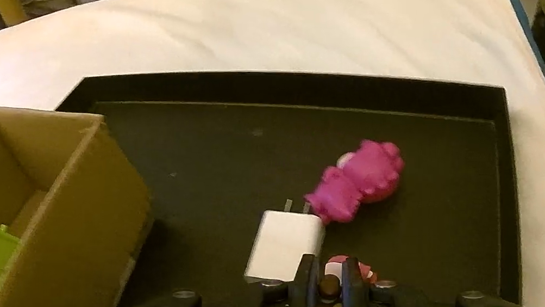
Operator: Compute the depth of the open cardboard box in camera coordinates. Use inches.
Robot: About 7 in from the camera.
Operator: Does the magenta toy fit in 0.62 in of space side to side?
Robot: nope
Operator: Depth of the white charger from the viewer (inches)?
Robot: Around 9 in.
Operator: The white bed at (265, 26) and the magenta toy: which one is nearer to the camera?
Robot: Looks like the magenta toy.
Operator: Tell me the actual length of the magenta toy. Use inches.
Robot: It's 3 in long.
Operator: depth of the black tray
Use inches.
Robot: 10 in or so.
